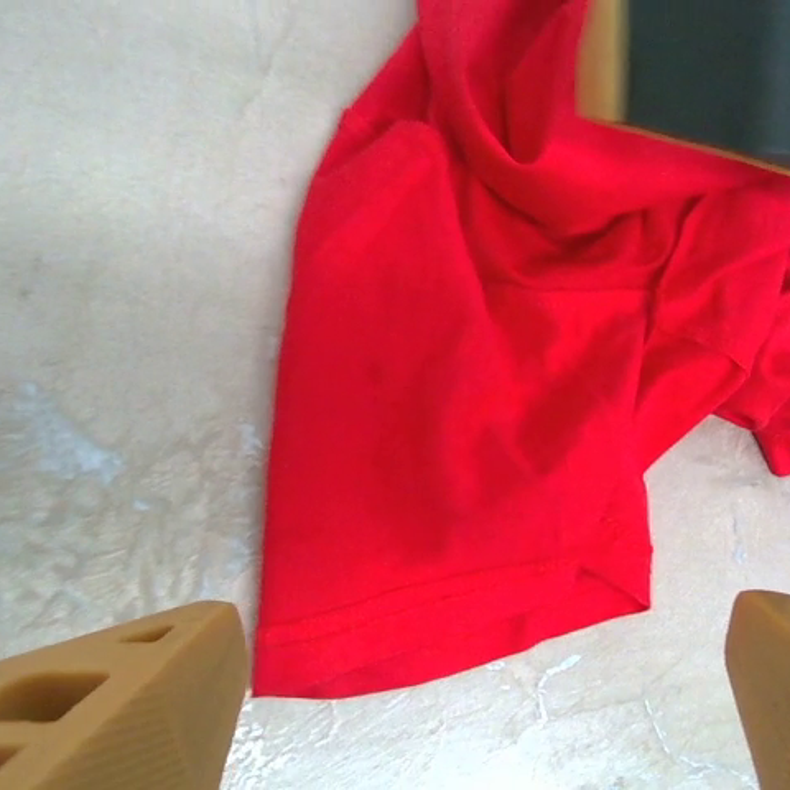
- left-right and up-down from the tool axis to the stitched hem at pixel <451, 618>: 0.9 centimetres to the left, then 8.4 centimetres down.
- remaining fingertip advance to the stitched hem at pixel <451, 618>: 8.3 centimetres.
